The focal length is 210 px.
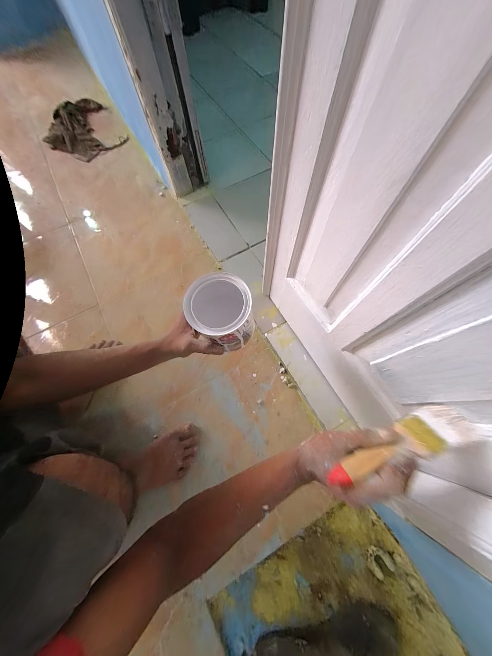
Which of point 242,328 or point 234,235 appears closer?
point 242,328

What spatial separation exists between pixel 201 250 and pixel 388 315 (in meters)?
0.67

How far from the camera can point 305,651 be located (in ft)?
1.35

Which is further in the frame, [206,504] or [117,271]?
[117,271]

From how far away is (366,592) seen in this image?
45.8cm

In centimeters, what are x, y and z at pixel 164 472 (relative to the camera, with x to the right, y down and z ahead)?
(-19.7, 34.9, 51.0)

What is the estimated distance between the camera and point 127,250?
0.81 meters

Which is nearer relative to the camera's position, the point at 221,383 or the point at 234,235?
the point at 221,383

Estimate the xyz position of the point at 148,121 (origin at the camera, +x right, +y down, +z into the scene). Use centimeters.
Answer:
(-29.7, -62.5, 65.5)

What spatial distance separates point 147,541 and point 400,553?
0.54 m

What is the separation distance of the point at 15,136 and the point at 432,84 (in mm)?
1796

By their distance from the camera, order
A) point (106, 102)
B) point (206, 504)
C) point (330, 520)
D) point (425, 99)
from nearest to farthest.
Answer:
point (425, 99)
point (206, 504)
point (330, 520)
point (106, 102)

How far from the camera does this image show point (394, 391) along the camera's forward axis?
13.58 inches

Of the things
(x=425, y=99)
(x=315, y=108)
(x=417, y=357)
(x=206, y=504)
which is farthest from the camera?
(x=206, y=504)

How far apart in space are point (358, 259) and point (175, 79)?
0.79 meters

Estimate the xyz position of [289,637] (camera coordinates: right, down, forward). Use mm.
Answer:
(87, 625, 426)

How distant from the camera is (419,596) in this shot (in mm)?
440

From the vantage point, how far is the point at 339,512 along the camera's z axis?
507 mm

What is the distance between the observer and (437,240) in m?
0.19

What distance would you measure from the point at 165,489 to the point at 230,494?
0.29 m

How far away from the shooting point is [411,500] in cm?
32.2

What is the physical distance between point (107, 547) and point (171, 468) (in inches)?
14.81

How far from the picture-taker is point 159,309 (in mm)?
682
